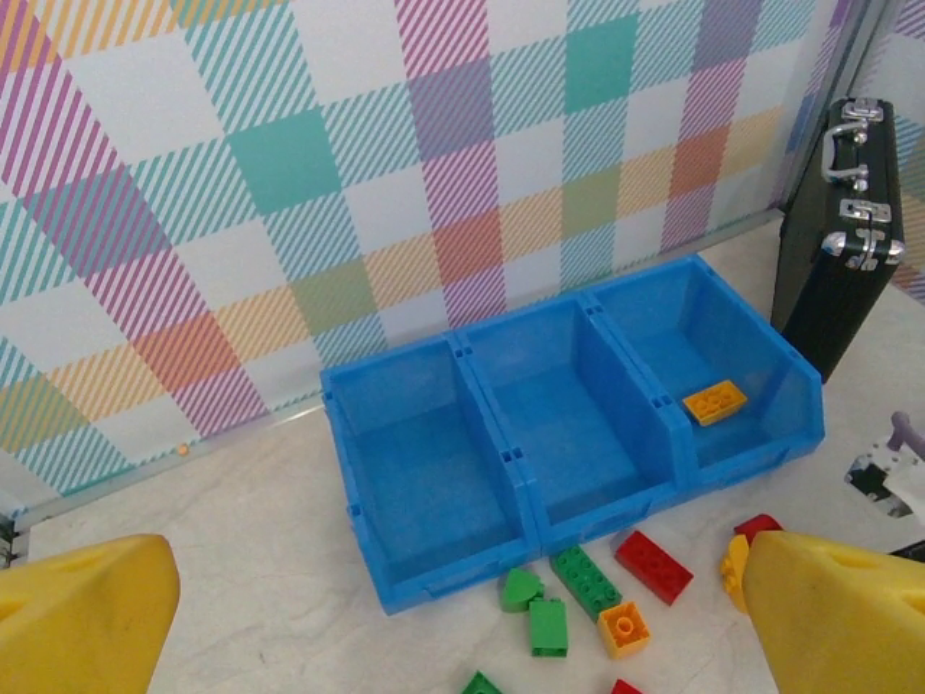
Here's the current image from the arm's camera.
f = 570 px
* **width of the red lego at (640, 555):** 3.4 centimetres
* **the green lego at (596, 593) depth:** 51.8 centimetres
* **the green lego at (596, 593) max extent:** 6.3 centimetres
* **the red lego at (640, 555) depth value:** 53.2 centimetres
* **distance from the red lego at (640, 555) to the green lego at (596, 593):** 5.6 centimetres
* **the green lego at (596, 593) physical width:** 3.2 centimetres
